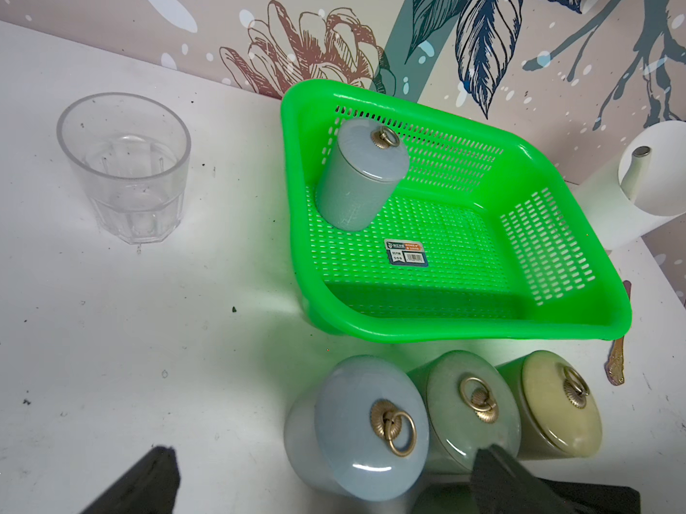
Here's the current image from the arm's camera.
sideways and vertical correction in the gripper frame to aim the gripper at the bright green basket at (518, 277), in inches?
Right 9.8 inches; down 4.2 inches
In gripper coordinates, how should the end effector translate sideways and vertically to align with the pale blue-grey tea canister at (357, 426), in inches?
Right 0.7 inches; down 2.8 inches
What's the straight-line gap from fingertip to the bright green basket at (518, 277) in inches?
16.4 inches
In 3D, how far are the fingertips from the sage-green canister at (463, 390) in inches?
6.4 inches
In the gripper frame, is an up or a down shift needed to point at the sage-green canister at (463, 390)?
Down
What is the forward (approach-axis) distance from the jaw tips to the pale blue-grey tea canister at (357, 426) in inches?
2.7 inches
